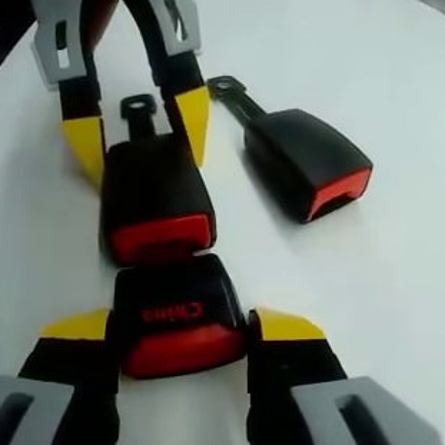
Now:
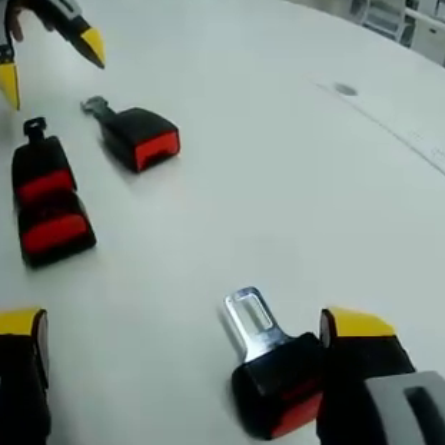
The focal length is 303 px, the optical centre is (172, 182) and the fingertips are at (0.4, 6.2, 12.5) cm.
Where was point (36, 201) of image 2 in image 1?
[146, 256]
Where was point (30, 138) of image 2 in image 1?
[132, 129]
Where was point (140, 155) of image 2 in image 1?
[321, 199]
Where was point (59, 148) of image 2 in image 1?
[190, 163]
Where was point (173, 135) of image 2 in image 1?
[366, 173]
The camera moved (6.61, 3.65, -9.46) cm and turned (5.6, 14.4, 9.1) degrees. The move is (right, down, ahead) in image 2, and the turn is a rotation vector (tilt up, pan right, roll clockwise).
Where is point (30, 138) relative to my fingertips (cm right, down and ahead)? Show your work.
In image 1: (132, 129)
Lens distortion: too large to triangulate
Depth by eye ≈ 30.1 cm
Right of the camera ≈ -15.4 cm
Down from the camera ≈ -4.8 cm
From the fingertips = (right, down, depth) - fingertips = (-15.4, -4.8, 30.1) - (0.4, 6.2, 12.5) = (-15.8, -11.0, 17.6) cm
Between the fingers? no
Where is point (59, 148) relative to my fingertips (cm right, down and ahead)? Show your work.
In image 1: (190, 163)
Lens distortion: too large to triangulate
Depth by eye ≈ 24.1 cm
Right of the camera ≈ -9.5 cm
Down from the camera ≈ -2.9 cm
From the fingertips = (right, down, depth) - fingertips = (-9.5, -2.9, 24.1) - (0.4, 6.2, 12.5) = (-9.9, -9.1, 11.6) cm
Between the fingers? no
